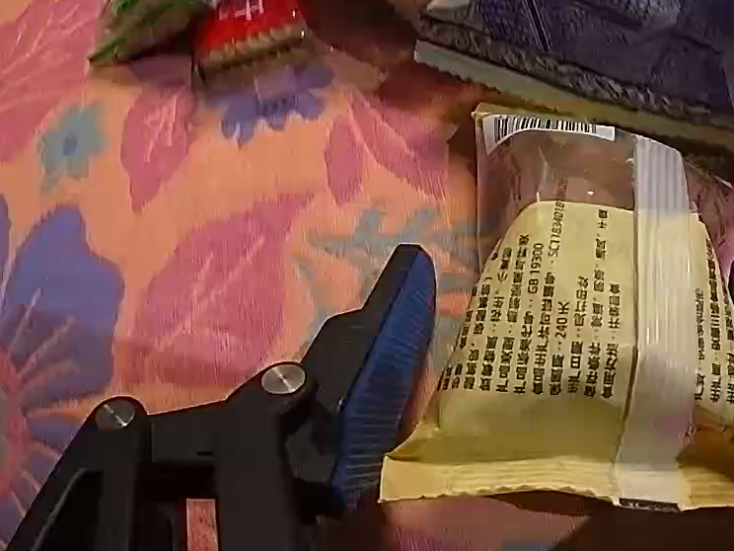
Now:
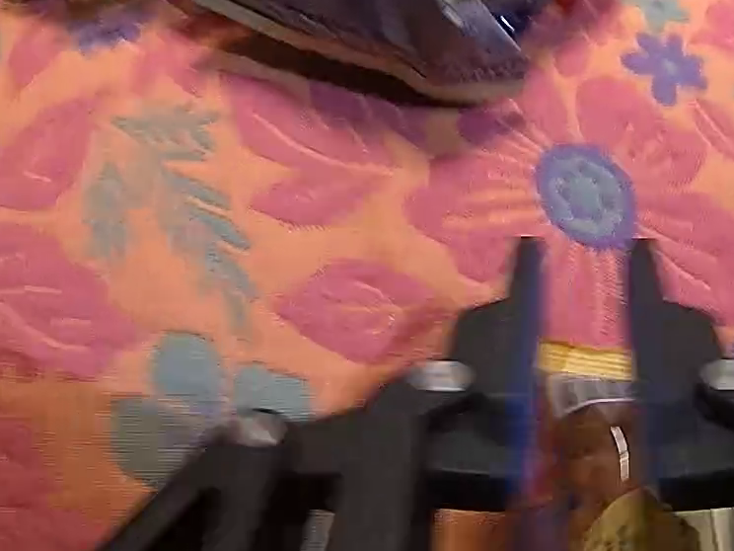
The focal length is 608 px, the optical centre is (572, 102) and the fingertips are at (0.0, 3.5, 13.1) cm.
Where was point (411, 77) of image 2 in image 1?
out of view
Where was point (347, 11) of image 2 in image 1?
[681, 73]
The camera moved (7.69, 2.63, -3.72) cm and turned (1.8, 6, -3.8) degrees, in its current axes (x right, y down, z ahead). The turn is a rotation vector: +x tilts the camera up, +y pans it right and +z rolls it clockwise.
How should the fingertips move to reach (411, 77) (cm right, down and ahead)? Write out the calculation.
Same point in image 1: out of view, so can't triangulate
Depth ≈ 18.2 cm
Right of the camera = (x - centre x) · depth / focal length = (411 - 572) · 18.2 / 608 = -4.8 cm
Down from the camera = (y - centre y) · depth / focal length = (77 - 102) · 18.2 / 608 = -0.7 cm
Offset = (right, down, depth) - fingertips = (-4.8, -0.7, 18.2) - (0.0, 3.5, 13.1) = (-4.8, -4.2, 5.1) cm
Between the fingers? no
